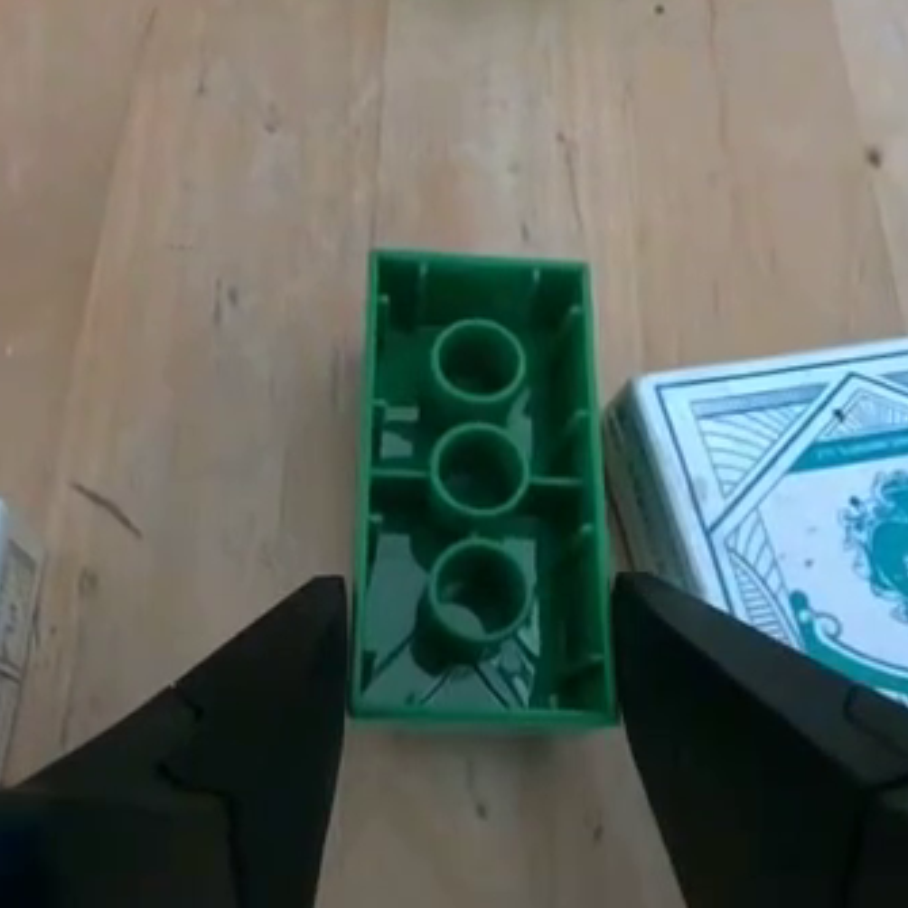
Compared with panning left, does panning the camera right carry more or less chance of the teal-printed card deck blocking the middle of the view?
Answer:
More
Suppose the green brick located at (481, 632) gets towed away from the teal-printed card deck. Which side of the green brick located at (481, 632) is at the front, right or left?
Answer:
Left
